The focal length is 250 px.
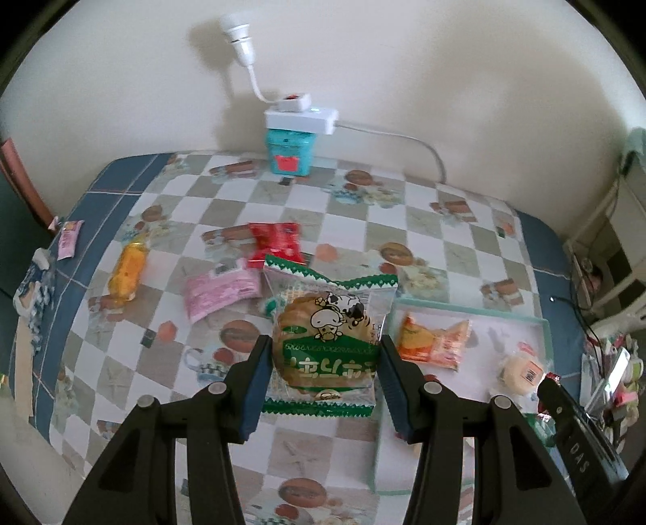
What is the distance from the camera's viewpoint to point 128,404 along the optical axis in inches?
8.49

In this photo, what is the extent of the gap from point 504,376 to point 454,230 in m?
0.257

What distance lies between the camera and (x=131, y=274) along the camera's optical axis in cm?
26.4

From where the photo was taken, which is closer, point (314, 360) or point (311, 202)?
point (314, 360)

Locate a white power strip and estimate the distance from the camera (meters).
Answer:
[300,119], 0.328 meters

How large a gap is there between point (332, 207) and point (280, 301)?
1.004 feet

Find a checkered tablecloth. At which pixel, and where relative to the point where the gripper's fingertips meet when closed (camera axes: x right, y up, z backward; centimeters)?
(331,210), offset (1.5, 14.2, -25.5)

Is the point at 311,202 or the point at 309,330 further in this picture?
the point at 311,202

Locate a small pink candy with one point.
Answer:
(68, 238)

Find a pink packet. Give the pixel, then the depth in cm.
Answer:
(220,290), 27.1 cm

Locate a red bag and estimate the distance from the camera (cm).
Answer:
(276, 242), 29.5 cm

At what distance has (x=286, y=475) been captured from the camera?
204 mm

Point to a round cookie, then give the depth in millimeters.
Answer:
(328, 347), 104 millimeters

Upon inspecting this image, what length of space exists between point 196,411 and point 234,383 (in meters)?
0.020

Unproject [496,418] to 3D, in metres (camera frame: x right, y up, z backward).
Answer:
(0.056, -0.045, -0.055)

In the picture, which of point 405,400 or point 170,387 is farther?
point 170,387

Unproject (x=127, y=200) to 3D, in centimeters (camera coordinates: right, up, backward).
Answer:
(-41.1, 16.3, -38.5)

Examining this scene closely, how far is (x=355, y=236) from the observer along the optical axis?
362mm

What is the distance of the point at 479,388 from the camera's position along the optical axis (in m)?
0.255

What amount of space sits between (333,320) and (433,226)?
1.154ft

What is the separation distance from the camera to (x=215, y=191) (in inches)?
15.67

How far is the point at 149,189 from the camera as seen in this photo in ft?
1.309

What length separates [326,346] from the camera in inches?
4.11
